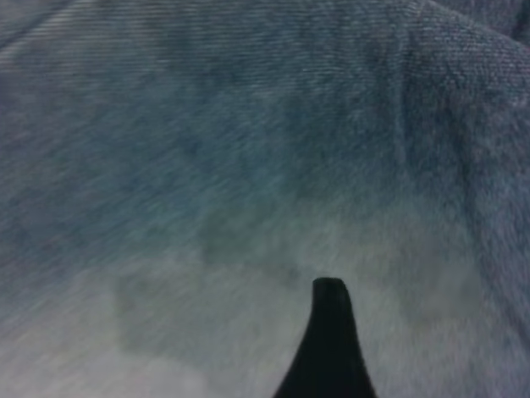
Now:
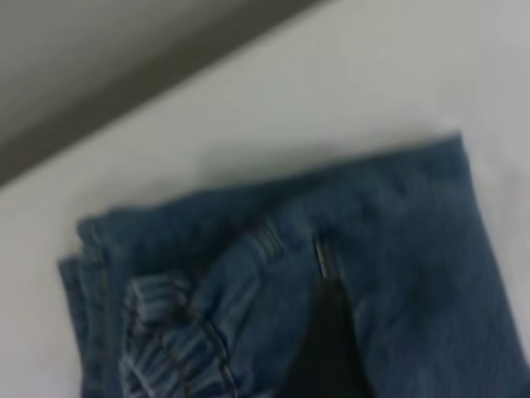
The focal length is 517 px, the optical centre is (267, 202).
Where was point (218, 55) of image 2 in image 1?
out of view
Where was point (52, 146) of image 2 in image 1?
out of view
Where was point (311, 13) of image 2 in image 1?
out of view
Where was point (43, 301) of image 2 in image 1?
out of view
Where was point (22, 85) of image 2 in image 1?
out of view
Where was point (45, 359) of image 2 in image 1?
out of view
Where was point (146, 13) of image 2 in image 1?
out of view
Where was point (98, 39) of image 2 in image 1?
out of view
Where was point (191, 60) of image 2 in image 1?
out of view
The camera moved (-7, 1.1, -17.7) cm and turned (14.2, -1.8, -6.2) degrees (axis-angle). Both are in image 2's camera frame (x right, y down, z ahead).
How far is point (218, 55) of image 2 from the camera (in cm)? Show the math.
Match in image 1: out of view, so can't triangulate
Depth by eye ≈ 35.7 cm
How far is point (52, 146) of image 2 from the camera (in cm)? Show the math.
Match in image 1: out of view, so can't triangulate
Depth by eye ≈ 34.8 cm
